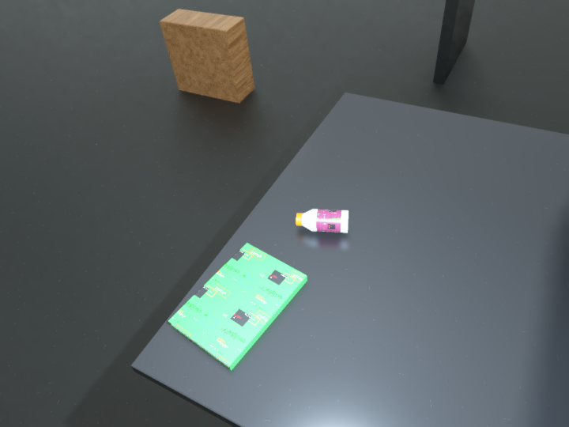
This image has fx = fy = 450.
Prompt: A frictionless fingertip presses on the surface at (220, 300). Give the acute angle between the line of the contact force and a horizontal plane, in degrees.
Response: 90

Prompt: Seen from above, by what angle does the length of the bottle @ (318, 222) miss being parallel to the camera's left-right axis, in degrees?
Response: 9

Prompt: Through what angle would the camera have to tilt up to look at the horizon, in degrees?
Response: 45

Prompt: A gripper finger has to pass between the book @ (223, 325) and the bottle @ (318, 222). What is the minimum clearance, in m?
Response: 0.101

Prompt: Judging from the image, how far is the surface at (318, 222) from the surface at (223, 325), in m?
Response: 0.308

